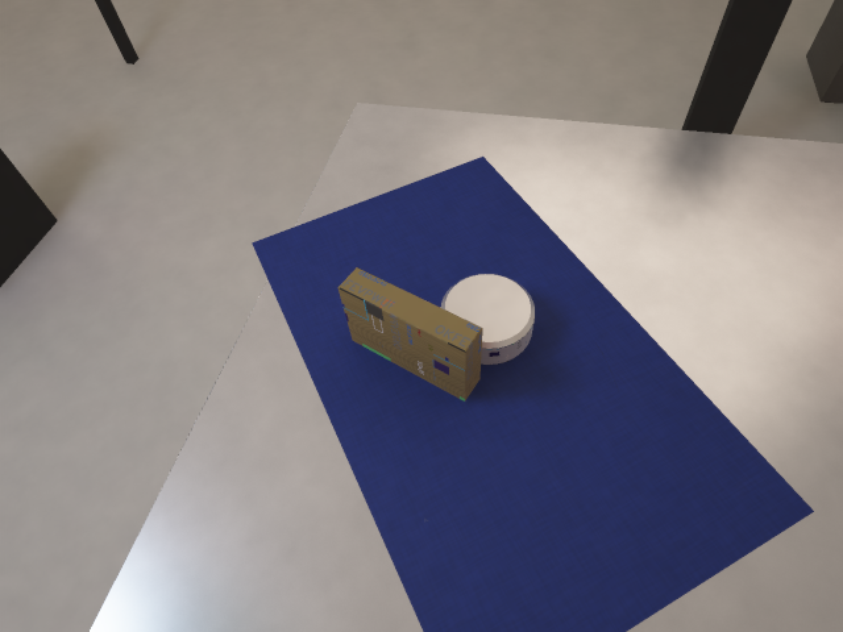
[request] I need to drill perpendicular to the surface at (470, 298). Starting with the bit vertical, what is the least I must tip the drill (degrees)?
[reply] about 0°
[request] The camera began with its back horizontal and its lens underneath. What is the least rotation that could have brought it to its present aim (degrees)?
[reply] about 37°
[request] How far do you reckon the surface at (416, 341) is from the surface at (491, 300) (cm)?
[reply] about 9 cm
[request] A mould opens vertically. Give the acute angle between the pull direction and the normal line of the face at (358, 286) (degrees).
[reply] about 0°
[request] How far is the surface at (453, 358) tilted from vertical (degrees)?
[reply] about 0°
